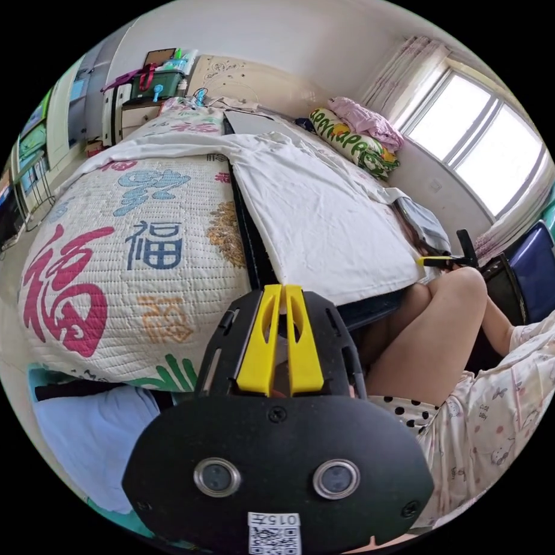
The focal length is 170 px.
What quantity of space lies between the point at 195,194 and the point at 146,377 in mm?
381

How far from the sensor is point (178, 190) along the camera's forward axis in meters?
0.320

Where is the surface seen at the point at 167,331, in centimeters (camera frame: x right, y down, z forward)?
(-16.2, 7.8, 21.1)

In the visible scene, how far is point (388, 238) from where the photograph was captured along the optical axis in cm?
51.4

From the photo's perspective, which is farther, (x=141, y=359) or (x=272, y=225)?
(x=272, y=225)

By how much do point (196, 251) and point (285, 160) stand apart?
49.1 cm

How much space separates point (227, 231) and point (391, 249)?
0.504 m

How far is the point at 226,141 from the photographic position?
17.08 inches

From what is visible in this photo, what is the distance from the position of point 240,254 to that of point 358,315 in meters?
0.266

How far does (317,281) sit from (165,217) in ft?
1.009

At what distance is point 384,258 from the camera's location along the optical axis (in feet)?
1.413

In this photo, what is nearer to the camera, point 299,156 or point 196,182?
point 196,182

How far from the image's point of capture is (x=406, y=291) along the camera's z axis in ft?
1.520

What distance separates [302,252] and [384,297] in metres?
0.264

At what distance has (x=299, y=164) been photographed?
0.548 meters

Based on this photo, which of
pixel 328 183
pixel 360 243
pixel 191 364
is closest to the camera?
pixel 191 364

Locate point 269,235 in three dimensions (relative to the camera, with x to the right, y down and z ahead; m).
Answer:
(-0.015, -0.075, 0.296)

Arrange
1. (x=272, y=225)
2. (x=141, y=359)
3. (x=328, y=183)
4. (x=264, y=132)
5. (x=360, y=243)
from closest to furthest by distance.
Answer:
(x=141, y=359) < (x=272, y=225) < (x=360, y=243) < (x=328, y=183) < (x=264, y=132)

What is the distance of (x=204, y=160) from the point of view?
1.384ft

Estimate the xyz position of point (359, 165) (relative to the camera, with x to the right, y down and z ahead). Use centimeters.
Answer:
(84.1, -117.5, 140.6)

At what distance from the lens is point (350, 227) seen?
441mm

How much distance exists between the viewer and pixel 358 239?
425mm
